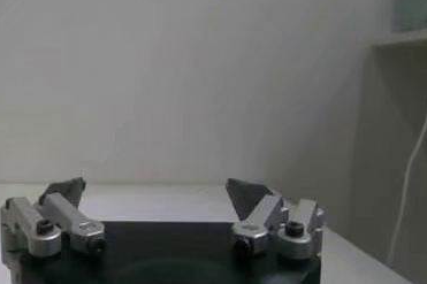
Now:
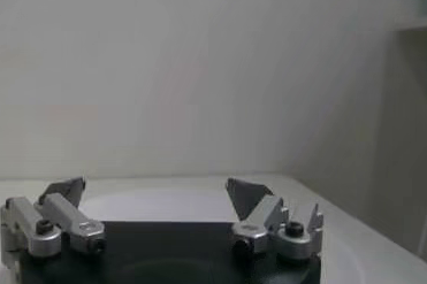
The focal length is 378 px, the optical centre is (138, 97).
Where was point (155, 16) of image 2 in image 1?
[137, 22]
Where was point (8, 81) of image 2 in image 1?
out of view
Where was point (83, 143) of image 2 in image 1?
[60, 146]
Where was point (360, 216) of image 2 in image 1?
[334, 228]
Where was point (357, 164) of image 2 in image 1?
[331, 176]
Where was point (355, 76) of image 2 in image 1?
[330, 88]
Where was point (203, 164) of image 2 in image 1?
[179, 171]
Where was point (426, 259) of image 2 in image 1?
[397, 272]
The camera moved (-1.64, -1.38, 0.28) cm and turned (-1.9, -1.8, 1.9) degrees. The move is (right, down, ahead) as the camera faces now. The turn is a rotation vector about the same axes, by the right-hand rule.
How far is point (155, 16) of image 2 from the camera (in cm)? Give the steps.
In image 1: (137, 22)
Lens distortion: small
Without the rotation = (137, 22) rotated by (1.9, 1.8, -1.9) degrees = (146, 9)
Disparity in x = 146 - 155 = -9 px, too small to triangulate
Depth by eye ≈ 66.7 cm
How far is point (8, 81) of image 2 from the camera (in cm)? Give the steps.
In image 1: out of view, so can't triangulate
Depth by eye ≈ 65.8 cm
